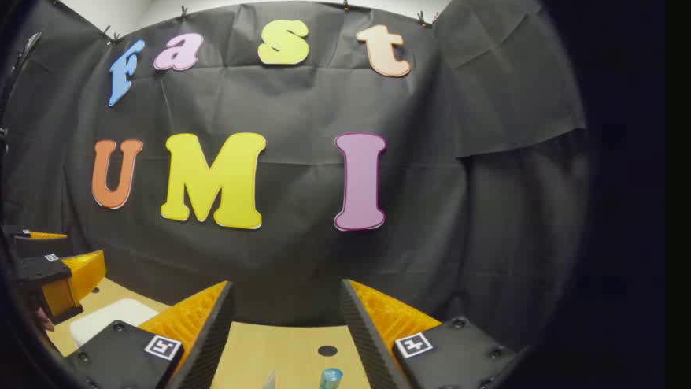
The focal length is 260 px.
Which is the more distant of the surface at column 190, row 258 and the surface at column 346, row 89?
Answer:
surface at column 346, row 89
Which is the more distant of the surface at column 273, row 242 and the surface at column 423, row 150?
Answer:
surface at column 423, row 150
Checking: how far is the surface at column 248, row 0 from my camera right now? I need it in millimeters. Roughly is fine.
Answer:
837
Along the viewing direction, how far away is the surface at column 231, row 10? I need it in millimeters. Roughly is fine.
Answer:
740
